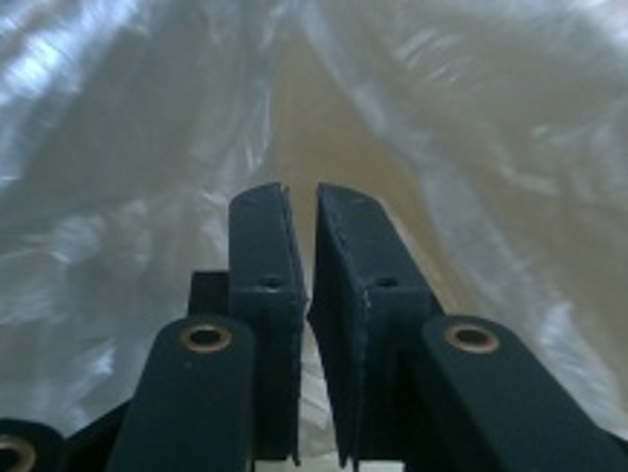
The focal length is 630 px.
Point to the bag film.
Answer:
[68,140]

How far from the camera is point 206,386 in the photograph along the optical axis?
0.063 meters

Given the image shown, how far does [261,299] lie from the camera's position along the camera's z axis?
0.079 metres

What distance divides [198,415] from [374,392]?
0.029m

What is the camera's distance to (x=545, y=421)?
0.198ft

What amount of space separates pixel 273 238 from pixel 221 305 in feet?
0.041

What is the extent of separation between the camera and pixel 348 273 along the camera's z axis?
0.083 m

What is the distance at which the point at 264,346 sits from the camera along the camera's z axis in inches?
3.15

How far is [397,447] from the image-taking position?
0.084m

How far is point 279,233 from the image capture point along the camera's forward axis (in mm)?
94

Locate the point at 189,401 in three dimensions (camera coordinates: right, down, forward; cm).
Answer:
(-1.2, 1.6, 6.1)

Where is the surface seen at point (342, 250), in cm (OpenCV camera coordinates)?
(0.4, 0.2, 8.9)

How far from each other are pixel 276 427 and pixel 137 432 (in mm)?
29

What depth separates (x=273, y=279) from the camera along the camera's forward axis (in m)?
0.082
